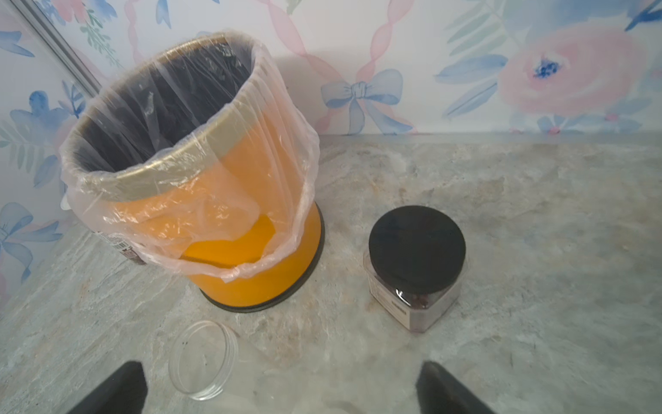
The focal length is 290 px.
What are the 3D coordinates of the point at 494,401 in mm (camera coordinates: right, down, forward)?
(166, 190, 330)

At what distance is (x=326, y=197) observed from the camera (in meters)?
0.538

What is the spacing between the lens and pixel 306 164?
33.3 cm

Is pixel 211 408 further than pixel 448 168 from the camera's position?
No

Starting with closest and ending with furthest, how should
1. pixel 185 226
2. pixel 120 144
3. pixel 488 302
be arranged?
1. pixel 185 226
2. pixel 120 144
3. pixel 488 302

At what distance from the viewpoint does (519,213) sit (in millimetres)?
454

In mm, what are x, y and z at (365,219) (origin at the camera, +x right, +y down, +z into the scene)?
(52, 20, 495)

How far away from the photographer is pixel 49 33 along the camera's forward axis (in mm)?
599

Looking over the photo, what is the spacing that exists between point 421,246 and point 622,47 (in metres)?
0.318

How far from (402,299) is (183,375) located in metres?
0.326

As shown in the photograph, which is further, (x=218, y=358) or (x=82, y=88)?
(x=82, y=88)

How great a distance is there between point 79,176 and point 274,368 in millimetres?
312

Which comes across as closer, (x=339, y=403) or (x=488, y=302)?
(x=339, y=403)

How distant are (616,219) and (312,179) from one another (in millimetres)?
389

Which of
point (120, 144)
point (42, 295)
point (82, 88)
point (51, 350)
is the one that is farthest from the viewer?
point (82, 88)

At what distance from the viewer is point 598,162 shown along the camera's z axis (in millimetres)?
483

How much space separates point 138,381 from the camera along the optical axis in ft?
0.266

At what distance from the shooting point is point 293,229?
33.4cm

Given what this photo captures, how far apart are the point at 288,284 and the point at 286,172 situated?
18.2 centimetres

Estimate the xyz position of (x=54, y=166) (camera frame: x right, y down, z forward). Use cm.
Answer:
(-70.3, -9.8, 63.4)

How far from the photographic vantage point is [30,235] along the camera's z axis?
59.1 centimetres

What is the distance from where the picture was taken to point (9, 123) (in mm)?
544

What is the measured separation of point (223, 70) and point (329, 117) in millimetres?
240
